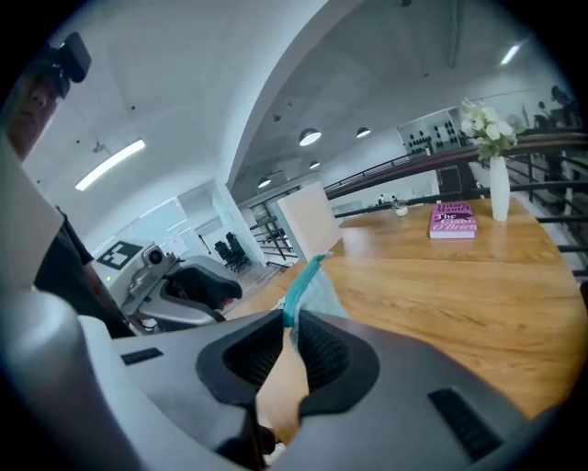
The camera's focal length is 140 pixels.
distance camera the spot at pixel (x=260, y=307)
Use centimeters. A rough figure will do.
50 centimeters
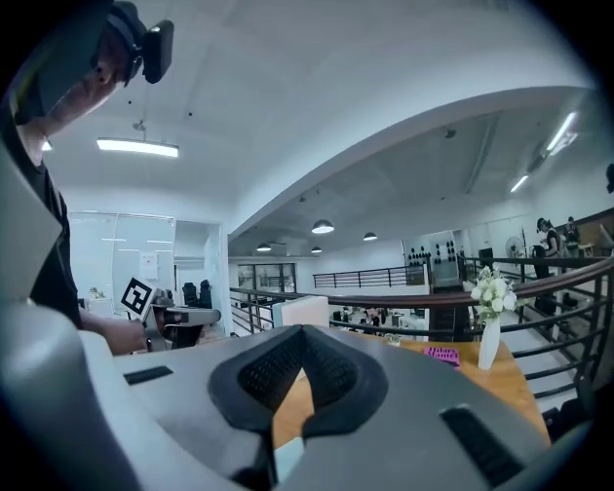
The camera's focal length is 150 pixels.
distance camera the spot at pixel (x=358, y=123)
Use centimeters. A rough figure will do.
97 centimeters
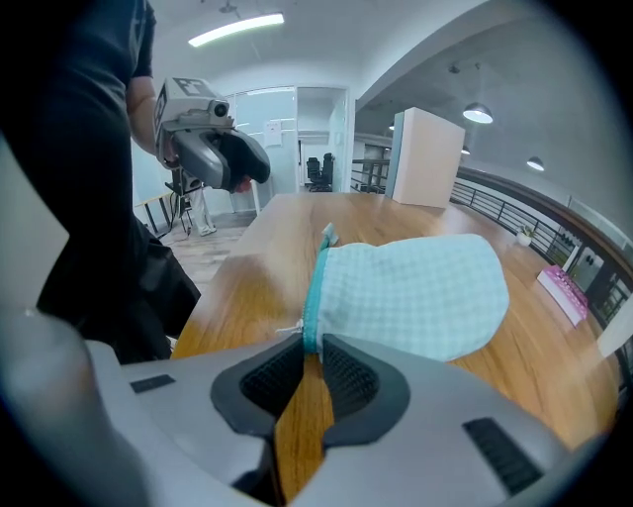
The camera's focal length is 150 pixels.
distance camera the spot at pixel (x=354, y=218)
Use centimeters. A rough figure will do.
34 centimeters
